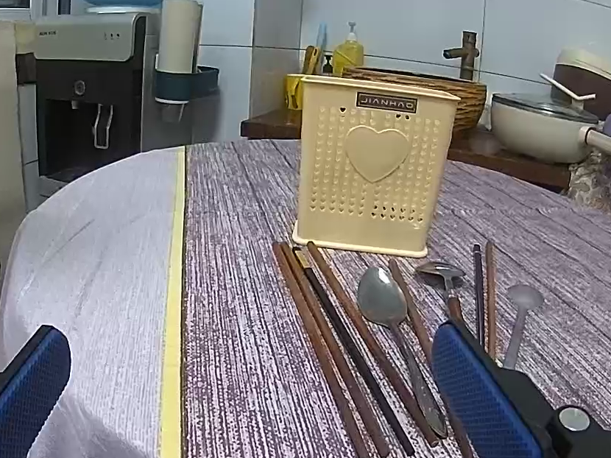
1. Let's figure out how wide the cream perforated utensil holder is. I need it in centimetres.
Best guess: 13.0 centimetres.
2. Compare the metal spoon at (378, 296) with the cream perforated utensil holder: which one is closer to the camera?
The metal spoon is in front.
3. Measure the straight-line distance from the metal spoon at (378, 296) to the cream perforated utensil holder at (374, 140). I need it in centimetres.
Estimated: 14.1 centimetres.
